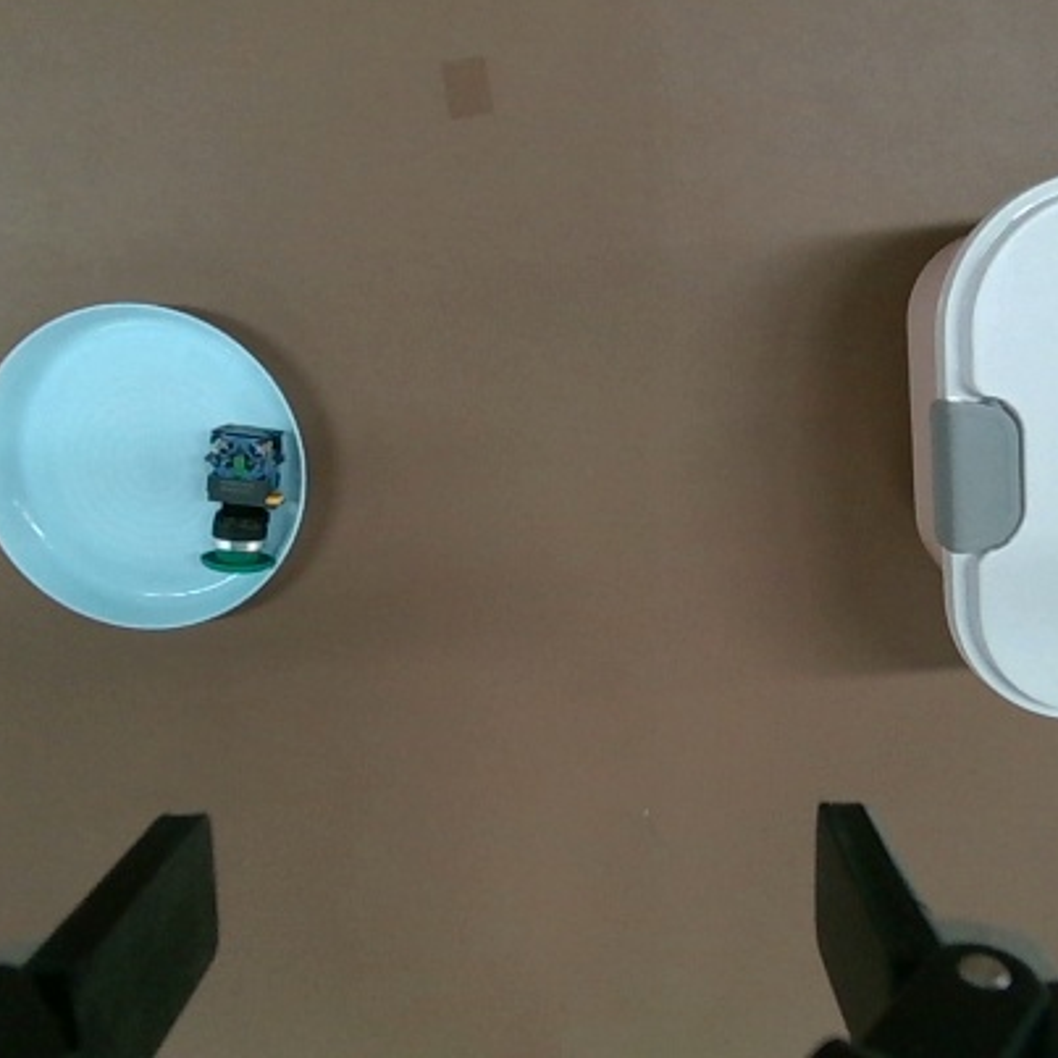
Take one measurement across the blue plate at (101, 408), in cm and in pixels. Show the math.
Real span ≈ 18.5 cm
Opposite edges: (19, 345), (260, 587)
Span in pixels = √((260 − 19)² + (587 − 345)²) = 342 px
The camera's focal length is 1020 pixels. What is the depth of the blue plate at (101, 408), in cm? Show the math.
Distance = focal length × real span / span in pixels = 1020 × 18.5 / 342 = 55.2 cm
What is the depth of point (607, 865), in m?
0.626
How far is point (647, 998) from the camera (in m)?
0.645
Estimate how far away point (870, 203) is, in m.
0.553
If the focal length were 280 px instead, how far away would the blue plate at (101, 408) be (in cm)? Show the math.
Distance = focal length × real span / span in pixels = 280 × 18.5 / 342 = 15.1 cm
